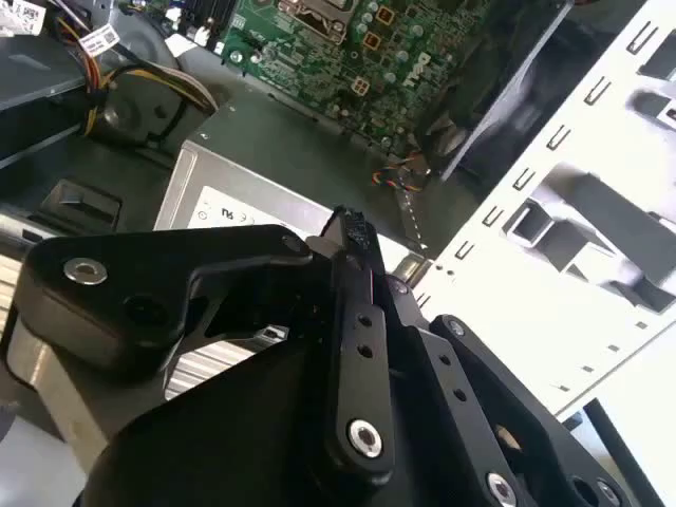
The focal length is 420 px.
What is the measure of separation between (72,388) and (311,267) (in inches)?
2.45

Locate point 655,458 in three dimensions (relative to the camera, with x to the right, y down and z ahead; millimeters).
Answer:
(1309, 848, 1703)

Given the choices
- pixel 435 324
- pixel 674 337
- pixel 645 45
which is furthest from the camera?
pixel 674 337

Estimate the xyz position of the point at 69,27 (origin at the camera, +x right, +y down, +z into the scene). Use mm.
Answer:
(-183, -154, 283)

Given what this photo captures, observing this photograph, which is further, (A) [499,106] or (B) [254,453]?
(A) [499,106]

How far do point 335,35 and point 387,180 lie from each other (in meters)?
0.111

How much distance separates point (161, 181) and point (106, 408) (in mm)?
314

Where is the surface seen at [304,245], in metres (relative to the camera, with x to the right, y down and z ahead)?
(-0.009, -0.002, 0.116)

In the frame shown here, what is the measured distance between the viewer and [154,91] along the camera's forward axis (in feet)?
1.093

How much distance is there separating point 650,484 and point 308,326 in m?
1.841

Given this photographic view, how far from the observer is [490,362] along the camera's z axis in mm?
103

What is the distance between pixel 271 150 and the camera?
244mm

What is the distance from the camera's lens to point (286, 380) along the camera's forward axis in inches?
3.02

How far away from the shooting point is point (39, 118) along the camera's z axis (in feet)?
0.826

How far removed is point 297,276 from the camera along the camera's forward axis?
0.109 m

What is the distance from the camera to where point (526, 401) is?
92 millimetres

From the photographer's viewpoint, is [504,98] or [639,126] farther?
[639,126]

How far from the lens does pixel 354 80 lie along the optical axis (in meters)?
0.319

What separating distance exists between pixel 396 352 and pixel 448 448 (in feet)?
0.105

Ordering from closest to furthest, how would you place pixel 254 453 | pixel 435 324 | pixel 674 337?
1. pixel 254 453
2. pixel 435 324
3. pixel 674 337

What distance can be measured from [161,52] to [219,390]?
32.7 centimetres

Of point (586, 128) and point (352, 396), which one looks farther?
point (586, 128)

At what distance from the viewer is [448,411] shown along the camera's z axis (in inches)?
2.94
